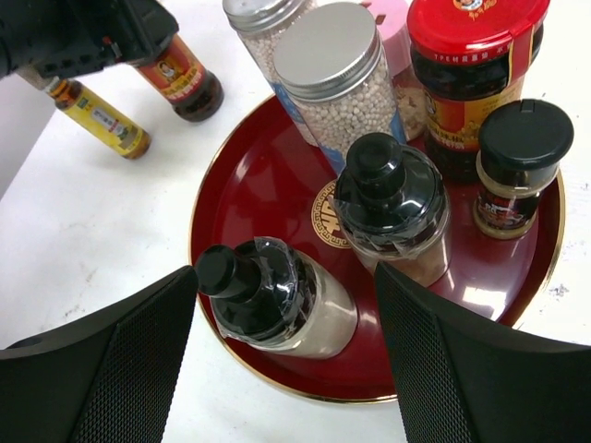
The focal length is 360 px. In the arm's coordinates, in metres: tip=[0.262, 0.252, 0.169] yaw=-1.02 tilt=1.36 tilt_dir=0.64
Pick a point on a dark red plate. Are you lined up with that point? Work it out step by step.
Dark red plate: pixel (277, 166)
Spot straight below the gripper: (370, 333)
Offset right in the image ≈ -0.075 m
Offset up in the image ≈ 0.170 m
Image right, in the arm's axes = (cos(yaw), sin(yaw)) = (cos(-1.02), sin(-1.02)) = (0.523, -0.852)
Image up, in the arm's axes = (-sin(yaw), cos(yaw)) = (0.852, 0.523)
Move = offset right * image right + offset up * image up = -0.075 * (0.523, -0.852) + 0.170 * (0.852, 0.523) = (0.106, 0.153) m
Goal = tip + move = (0.262, 0.252) + (0.106, 0.153) = (0.368, 0.405) m
Distance to move = sqrt(0.106^2 + 0.153^2) = 0.186 m
Lined up (within 0.02 m)? 0.186 >= 0.02, so no
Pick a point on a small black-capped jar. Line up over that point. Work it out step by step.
Small black-capped jar: pixel (517, 166)
Spot straight below the gripper: (370, 333)
Offset right in the image ≈ 0.103 m
Offset up in the image ≈ 0.053 m
Image right, in the arm's axes = (cos(yaw), sin(yaw)) = (cos(-1.02), sin(-1.02)) = (0.523, -0.852)
Image up, in the arm's axes = (-sin(yaw), cos(yaw)) = (0.852, 0.523)
Move = offset right * image right + offset up * image up = 0.103 * (0.523, -0.852) + 0.053 * (0.852, 0.523) = (0.099, -0.060) m
Goal = tip + move = (0.262, 0.252) + (0.099, -0.060) = (0.361, 0.192) m
Distance to move = sqrt(0.099^2 + (-0.060)^2) = 0.116 m
Lined up before moving (within 0.02 m)? 0.116 >= 0.02, so no
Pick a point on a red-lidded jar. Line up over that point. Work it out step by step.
Red-lidded jar: pixel (476, 65)
Spot straight below the gripper: (370, 333)
Offset right in the image ≈ 0.095 m
Offset up in the image ≈ 0.100 m
Image right, in the arm's axes = (cos(yaw), sin(yaw)) = (cos(-1.02), sin(-1.02)) = (0.523, -0.852)
Image up, in the arm's axes = (-sin(yaw), cos(yaw)) = (0.852, 0.523)
Move = offset right * image right + offset up * image up = 0.095 * (0.523, -0.852) + 0.100 * (0.852, 0.523) = (0.135, -0.029) m
Goal = tip + move = (0.262, 0.252) + (0.135, -0.029) = (0.397, 0.223) m
Distance to move = sqrt(0.135^2 + (-0.029)^2) = 0.138 m
Lined up before moving (within 0.02 m)? 0.138 >= 0.02, so no
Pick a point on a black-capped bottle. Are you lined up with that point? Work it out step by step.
Black-capped bottle: pixel (277, 301)
Spot straight below the gripper: (370, 333)
Offset right in the image ≈ -0.021 m
Offset up in the image ≈ -0.001 m
Image right, in the arm's axes = (cos(yaw), sin(yaw)) = (cos(-1.02), sin(-1.02)) = (0.523, -0.852)
Image up, in the arm's axes = (-sin(yaw), cos(yaw)) = (0.852, 0.523)
Move = offset right * image right + offset up * image up = -0.021 * (0.523, -0.852) + (-0.001) * (0.852, 0.523) = (-0.012, 0.017) m
Goal = tip + move = (0.262, 0.252) + (-0.012, 0.017) = (0.250, 0.269) m
Distance to move = sqrt((-0.012)^2 + 0.017^2) = 0.021 m
Lined up (within 0.02 m)? 0.021 >= 0.02, so no
